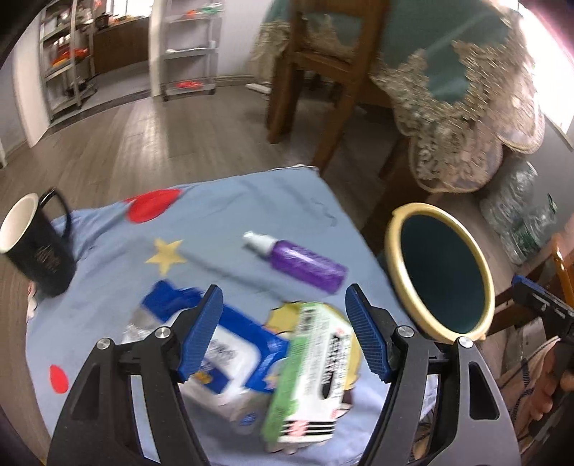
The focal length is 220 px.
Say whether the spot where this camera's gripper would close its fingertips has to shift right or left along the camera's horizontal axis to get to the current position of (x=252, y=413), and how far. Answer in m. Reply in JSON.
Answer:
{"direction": "left", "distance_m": 0.024}

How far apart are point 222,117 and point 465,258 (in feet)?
3.67

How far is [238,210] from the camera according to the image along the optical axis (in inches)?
11.92

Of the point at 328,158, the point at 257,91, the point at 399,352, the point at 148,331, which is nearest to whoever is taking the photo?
the point at 399,352

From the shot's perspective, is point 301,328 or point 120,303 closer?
point 301,328

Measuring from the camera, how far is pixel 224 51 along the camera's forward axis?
1.08 m

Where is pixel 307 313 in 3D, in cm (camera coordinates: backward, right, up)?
(-18.1, 2.0, -6.8)

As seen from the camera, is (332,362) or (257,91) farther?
(257,91)

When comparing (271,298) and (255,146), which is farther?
(255,146)

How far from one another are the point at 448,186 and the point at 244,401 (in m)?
0.46

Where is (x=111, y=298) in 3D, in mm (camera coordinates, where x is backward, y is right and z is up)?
(-192, -203, -75)

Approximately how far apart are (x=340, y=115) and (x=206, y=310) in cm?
57.8

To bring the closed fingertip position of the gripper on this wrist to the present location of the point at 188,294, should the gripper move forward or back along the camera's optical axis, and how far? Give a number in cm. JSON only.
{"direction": "forward", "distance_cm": 5.6}

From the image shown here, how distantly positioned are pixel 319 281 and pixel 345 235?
0.10m

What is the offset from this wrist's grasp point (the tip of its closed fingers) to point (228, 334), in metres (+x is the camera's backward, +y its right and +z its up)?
(-0.041, -0.048, -0.051)

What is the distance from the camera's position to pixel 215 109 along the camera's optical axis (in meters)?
1.02

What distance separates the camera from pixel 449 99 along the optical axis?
25.1 centimetres

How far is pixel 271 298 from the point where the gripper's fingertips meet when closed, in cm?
11.3

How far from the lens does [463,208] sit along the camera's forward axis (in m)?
0.91

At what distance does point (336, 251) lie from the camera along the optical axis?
287 millimetres

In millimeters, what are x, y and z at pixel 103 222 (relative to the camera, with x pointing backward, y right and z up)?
(-230, -251, 17)

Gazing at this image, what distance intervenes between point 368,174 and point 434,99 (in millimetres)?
584

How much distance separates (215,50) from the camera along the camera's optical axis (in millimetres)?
930

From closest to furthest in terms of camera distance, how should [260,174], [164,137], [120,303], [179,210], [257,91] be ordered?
[120,303] < [179,210] < [260,174] < [164,137] < [257,91]

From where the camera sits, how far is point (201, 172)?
69.5 cm

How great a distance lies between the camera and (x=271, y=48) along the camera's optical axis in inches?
24.33

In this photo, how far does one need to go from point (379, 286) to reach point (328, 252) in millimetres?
82
